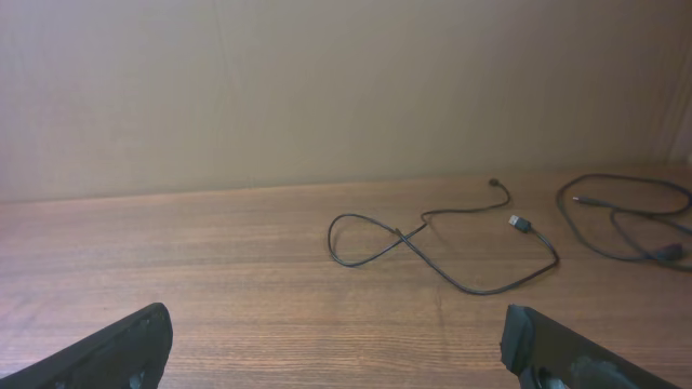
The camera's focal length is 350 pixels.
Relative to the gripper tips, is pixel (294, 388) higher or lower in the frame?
Lower
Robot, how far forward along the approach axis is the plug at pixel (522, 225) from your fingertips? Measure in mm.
About 318 mm
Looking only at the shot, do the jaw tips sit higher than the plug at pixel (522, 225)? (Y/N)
N
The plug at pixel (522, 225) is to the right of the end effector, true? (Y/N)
Y
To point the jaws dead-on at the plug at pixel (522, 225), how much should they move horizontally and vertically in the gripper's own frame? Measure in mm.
228 mm to the right, then 151 mm down
